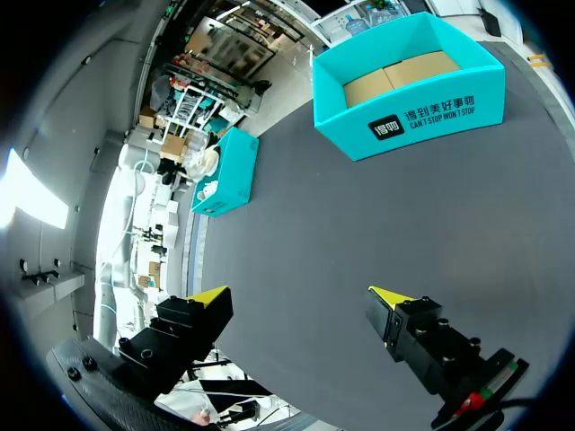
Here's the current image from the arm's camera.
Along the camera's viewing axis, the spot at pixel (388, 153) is 34.2cm out.
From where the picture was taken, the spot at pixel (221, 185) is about 60.9cm away.
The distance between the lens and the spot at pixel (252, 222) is 64.4cm.
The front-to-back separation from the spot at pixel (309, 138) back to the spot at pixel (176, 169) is 17.8cm.
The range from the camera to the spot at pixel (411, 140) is 29.5cm.
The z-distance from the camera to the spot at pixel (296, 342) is 40.0cm.
